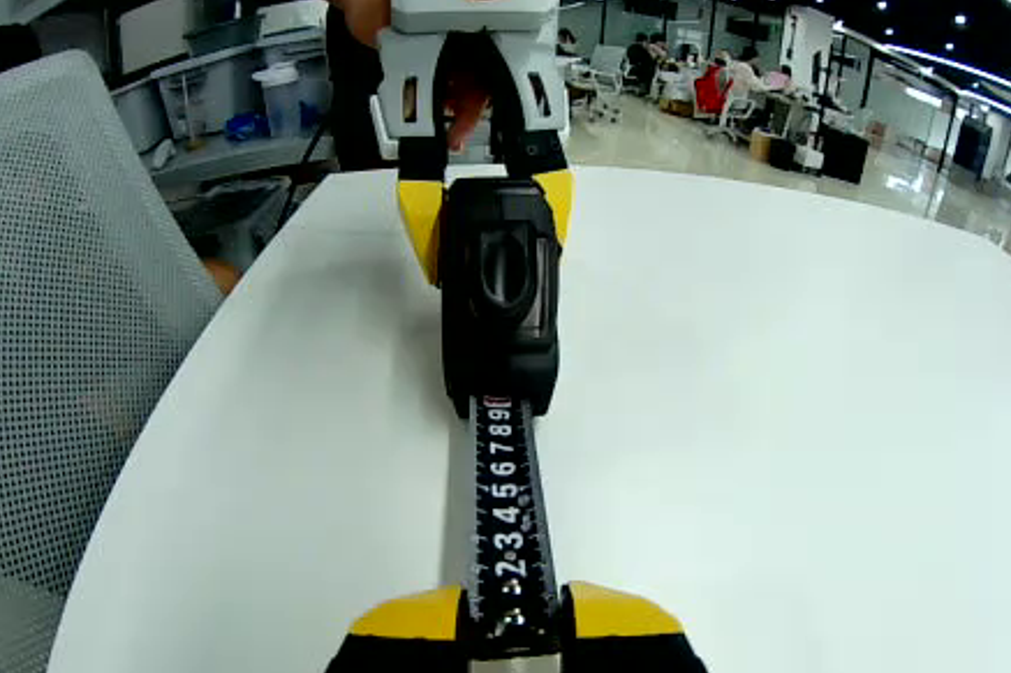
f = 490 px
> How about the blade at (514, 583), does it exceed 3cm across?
no
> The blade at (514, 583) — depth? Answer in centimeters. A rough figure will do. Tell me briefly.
The distance between the lens and the blade at (514, 583) is 12cm.
